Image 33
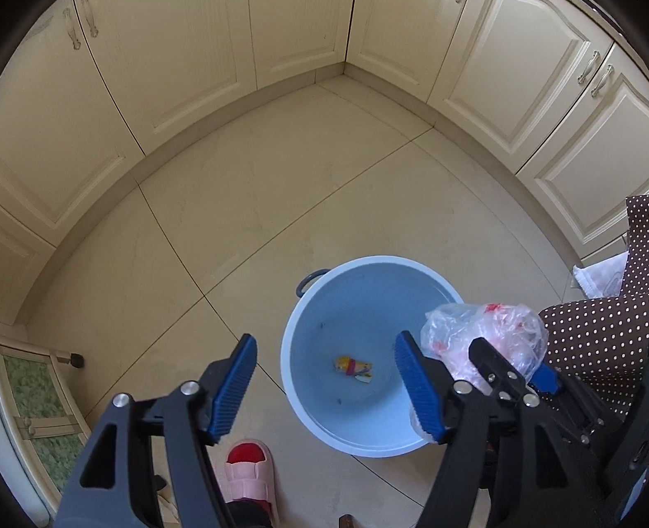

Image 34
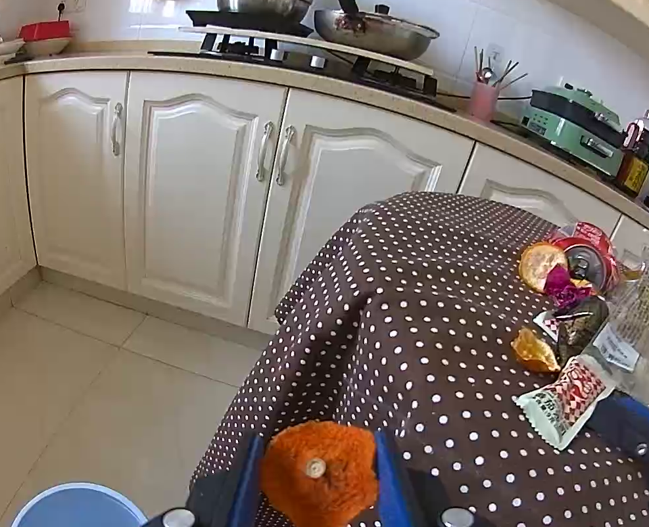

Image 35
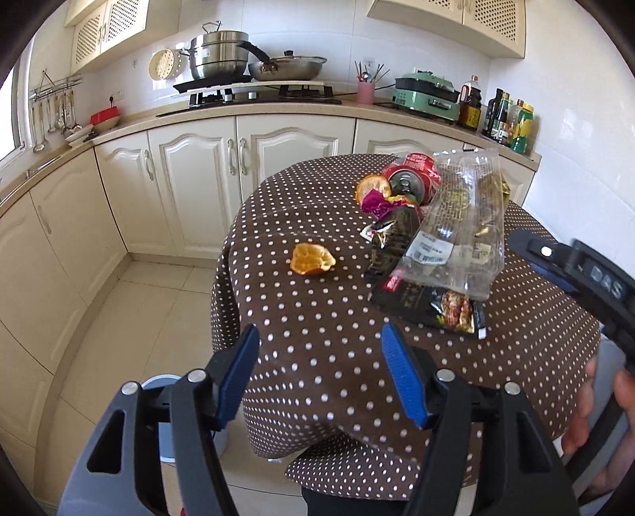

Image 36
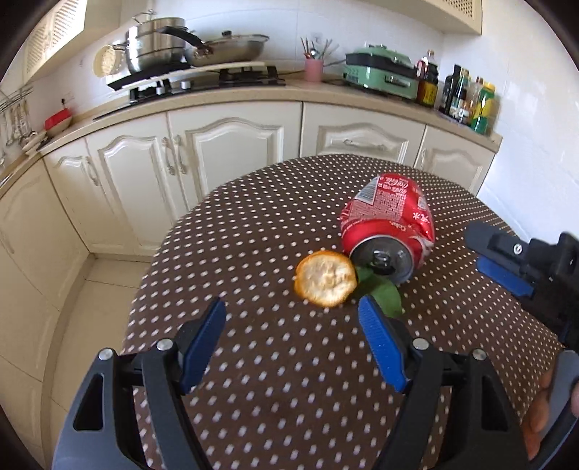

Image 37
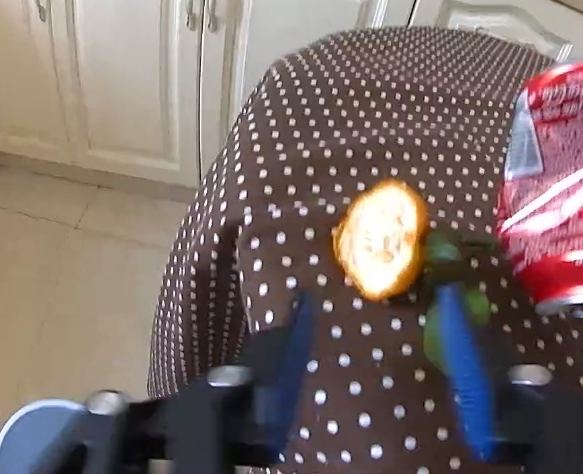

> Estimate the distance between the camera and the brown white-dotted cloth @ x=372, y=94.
27.0 cm.
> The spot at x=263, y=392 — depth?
7.9 cm.
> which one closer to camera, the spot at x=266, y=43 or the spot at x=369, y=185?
The spot at x=369, y=185.
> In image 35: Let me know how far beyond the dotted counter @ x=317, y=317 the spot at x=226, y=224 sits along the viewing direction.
82.4 cm.
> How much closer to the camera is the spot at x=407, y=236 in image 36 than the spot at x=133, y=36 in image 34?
116.1 cm.
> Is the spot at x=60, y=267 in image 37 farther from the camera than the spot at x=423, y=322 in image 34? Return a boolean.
True
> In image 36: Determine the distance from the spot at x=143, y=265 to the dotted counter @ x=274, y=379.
120.6 cm.
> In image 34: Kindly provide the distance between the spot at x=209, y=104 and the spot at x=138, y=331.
70.4 cm.
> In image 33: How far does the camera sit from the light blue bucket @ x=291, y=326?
26.8 cm.
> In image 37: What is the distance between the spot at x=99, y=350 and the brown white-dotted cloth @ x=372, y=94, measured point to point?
82.9 cm.
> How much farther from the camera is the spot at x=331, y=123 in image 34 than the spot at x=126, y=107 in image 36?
33.8 cm.
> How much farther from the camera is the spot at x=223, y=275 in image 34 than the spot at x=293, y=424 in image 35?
91.5 cm.
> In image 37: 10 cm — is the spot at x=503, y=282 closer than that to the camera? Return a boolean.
False
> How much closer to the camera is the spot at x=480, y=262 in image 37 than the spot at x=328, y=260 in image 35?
3.0 cm.
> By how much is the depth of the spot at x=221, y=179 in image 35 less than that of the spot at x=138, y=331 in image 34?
28.6 cm.
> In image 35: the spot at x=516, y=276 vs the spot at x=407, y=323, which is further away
The spot at x=516, y=276.
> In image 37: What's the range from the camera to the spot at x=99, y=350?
83.4 cm.
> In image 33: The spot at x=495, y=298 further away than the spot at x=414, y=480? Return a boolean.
True
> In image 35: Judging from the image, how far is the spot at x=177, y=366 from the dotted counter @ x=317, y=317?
89.3 cm.
